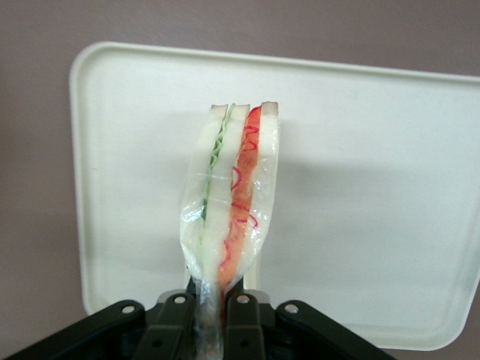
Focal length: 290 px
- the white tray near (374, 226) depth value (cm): 27.7
